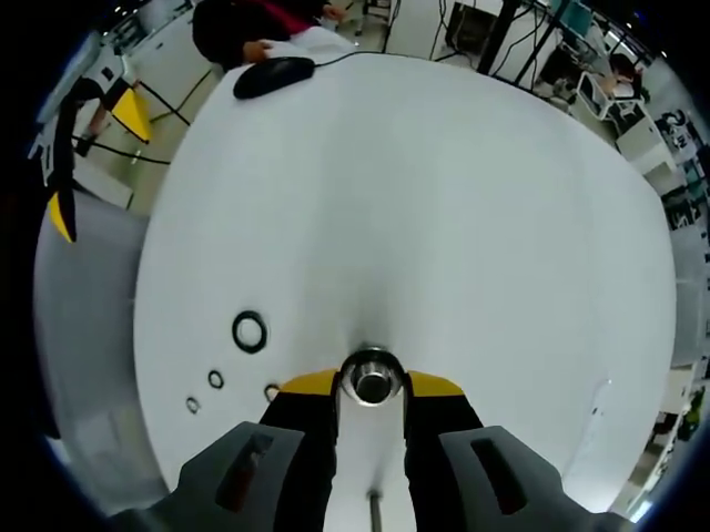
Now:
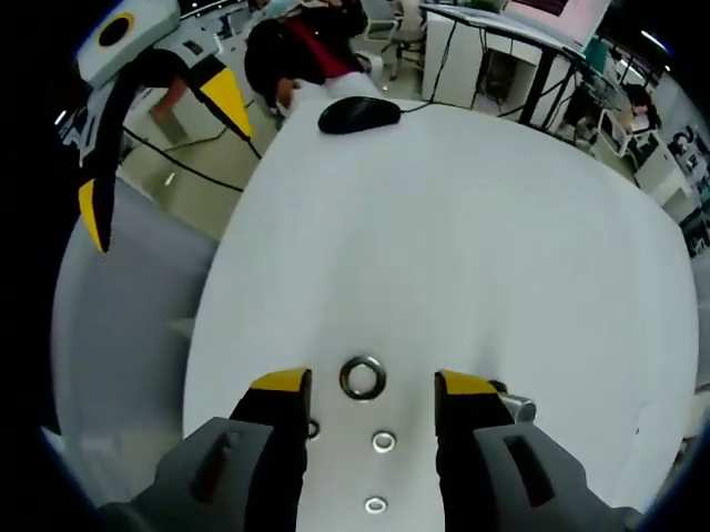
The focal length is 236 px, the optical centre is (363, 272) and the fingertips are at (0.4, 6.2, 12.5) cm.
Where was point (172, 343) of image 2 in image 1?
[126, 316]
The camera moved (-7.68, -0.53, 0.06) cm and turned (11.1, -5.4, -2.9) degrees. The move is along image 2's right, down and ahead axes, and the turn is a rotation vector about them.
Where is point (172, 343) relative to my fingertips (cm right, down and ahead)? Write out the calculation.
Same point in image 1: (126, 316)
Lens distortion: too large to triangulate
Depth ≈ 17.8 cm
Right of the camera ≈ -19.9 cm
Down from the camera ≈ 7.4 cm
Offset = (right, down, depth) - fingertips = (-19.9, 7.4, 17.8) - (0.4, 6.2, 12.5) = (-20.3, 1.2, 5.3) cm
Between the fingers? no
